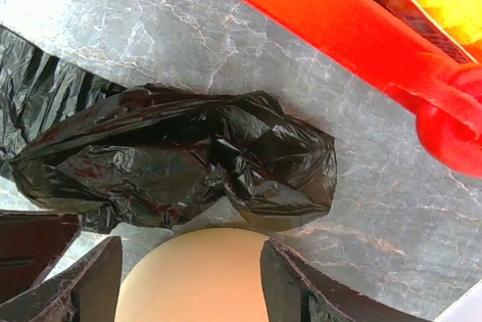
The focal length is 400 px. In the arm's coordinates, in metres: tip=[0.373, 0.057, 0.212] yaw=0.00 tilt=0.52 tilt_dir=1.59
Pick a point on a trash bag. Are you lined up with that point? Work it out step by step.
Trash bag: at (150, 155)
Where the gripper would land: (191, 149)
Offset right in the image ~ -0.028 m
Offset up in the image ~ -0.002 m
Image right, in the arm's axes = (cos(yaw), sin(yaw)) = (cos(0.00), sin(0.00)) = (1.000, 0.000)
Image up, in the arm's axes = (-sin(yaw), cos(yaw)) = (0.000, 1.000)
Move = offset right * image right + offset up * image up = -0.028 * (1.000, 0.000) + (-0.002) * (0.000, 1.000) = (-0.028, -0.002) m
Goal = tip + move = (0.373, 0.057) + (-0.028, -0.002) = (0.345, 0.055) m
Distance to move = sqrt((-0.028)**2 + (-0.002)**2) = 0.028 m
Lined up (within 0.02 m)? 0.028 >= 0.02, so no
